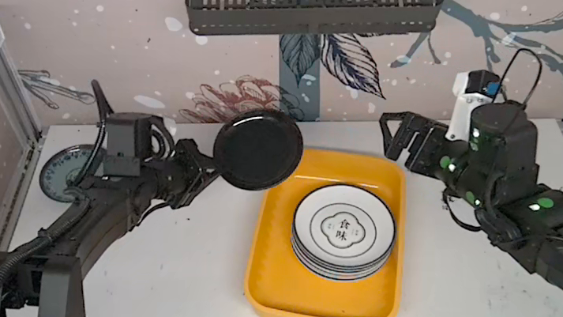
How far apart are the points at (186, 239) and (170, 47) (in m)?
0.377
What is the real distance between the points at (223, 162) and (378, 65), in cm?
43.2
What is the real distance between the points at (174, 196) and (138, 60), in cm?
42.4
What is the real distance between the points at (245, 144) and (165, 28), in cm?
31.0
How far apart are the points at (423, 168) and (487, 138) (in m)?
0.128
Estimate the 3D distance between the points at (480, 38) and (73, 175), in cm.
84.6
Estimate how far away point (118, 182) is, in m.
0.735
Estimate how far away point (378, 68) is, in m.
1.178
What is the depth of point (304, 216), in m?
1.020
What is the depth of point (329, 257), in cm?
97.1
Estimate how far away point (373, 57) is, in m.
1.150
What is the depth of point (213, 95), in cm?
121.3
